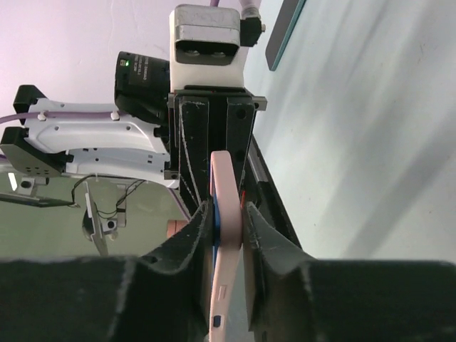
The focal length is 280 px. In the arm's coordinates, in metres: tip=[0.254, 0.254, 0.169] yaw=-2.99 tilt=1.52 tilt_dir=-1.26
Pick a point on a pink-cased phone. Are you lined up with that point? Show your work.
Pink-cased phone: pixel (224, 188)
Going straight down, the gripper lands at: (446, 229)
Error right in the image ≈ 0.009 m, after correcting for the viewing angle (in raw pixels, the point is left of the landing spot)
Error up in the image ≈ 0.004 m
Image right, in the arm's axes = (cos(yaw), sin(yaw)) = (cos(-2.99), sin(-2.99)) = (-0.989, -0.151)
Image up, in the arm's axes = (-sin(yaw), cos(yaw)) = (0.151, -0.989)
Move = error right * image right + error up * image up = 0.009 * (-0.989, -0.151) + 0.004 * (0.151, -0.989) = (-0.008, -0.005) m
New position = tip + move = (0.254, 0.254) + (-0.008, -0.005) = (0.246, 0.249) m
Length of the move = sqrt((-0.008)^2 + (-0.005)^2) = 0.009 m
Lined up (within 0.02 m)? 0.009 < 0.02, so yes
